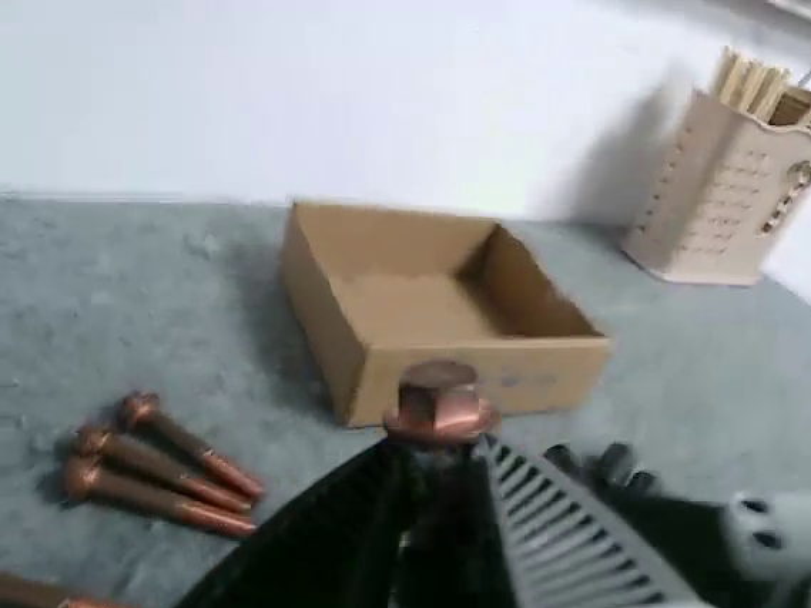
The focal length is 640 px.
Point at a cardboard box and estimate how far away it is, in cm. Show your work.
Position in the image: (394, 291)
Opposite edges: (296, 317), (561, 295)
Size in pixels = √((561 - 296)² + (317 - 295)²) = 266 px
Physical size ≈ 17.9 cm
Depth = focal length × physical size / size in pixels = 640 × 17.9 / 266 = 43.1 cm
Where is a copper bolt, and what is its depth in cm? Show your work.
Position in the image: (87, 480)
Opposite edges: (64, 473), (226, 511)
Size in pixels = √((226 - 64)² + (511 - 473)²) = 166 px
Physical size ≈ 6.5 cm
Depth = focal length × physical size / size in pixels = 640 × 6.5 / 166 = 25.1 cm
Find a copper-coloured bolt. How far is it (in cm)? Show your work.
Position in the image: (93, 440)
Opposite edges: (78, 435), (250, 502)
Size in pixels = √((250 - 78)² + (502 - 435)²) = 185 px
Physical size ≈ 7.8 cm
Depth = focal length × physical size / size in pixels = 640 × 7.8 / 185 = 27.0 cm
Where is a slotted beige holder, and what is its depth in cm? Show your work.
Position in the image: (736, 174)
Opposite edges: (688, 283), (764, 123)
Size in pixels = √((764 - 688)² + (283 - 123)²) = 177 px
Physical size ≈ 16.6 cm
Depth = focal length × physical size / size in pixels = 640 × 16.6 / 177 = 60.0 cm
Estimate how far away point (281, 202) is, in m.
0.51
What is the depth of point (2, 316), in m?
0.33
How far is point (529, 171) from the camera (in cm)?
59.1
